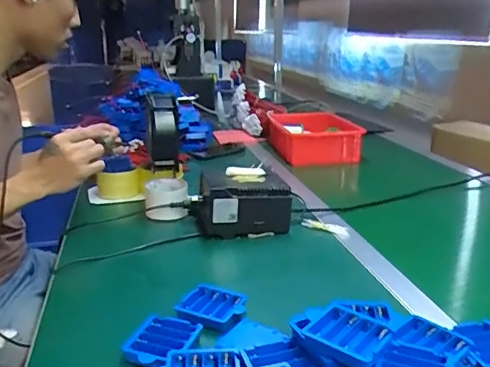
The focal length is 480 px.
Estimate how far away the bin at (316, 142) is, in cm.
130.2
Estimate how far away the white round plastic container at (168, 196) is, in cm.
89.7
